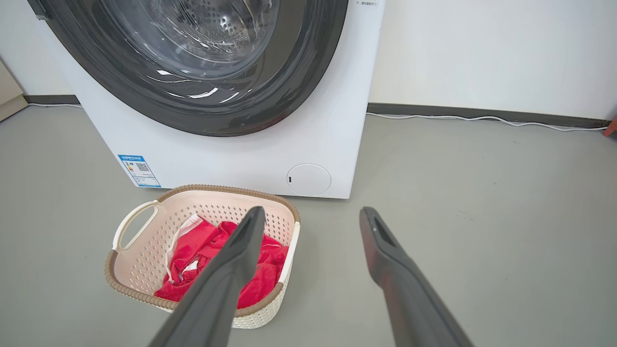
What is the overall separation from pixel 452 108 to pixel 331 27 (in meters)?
0.766

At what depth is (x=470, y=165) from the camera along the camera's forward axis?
0.687 meters

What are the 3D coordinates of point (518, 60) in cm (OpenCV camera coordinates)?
(69.4, -43.7, 75.6)

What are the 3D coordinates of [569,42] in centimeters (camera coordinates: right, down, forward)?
(82.2, -47.7, 69.7)

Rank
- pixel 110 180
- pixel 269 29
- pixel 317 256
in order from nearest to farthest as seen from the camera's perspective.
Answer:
pixel 269 29 < pixel 317 256 < pixel 110 180

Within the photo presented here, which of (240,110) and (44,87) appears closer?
(240,110)

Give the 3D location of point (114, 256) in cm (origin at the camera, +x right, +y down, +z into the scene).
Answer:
(-30.5, 10.0, 36.6)

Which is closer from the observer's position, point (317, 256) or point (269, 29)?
point (269, 29)

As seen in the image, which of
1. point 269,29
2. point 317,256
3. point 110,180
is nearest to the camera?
point 269,29

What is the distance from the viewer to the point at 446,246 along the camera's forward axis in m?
0.492

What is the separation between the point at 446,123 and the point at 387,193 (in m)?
0.482

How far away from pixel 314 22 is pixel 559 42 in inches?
35.54

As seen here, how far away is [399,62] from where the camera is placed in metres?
0.801

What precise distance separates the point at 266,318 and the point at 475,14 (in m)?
0.976

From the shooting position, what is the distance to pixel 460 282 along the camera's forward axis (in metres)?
0.434

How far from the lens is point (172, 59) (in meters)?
0.399

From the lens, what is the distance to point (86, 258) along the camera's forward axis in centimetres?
52.3

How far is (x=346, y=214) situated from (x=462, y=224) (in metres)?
0.258

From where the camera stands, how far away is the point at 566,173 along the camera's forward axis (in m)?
0.635

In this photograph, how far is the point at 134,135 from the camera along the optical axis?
506 millimetres

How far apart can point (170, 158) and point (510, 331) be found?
28.91 inches

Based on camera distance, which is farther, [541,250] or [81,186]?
[81,186]

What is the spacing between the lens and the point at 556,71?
760 mm
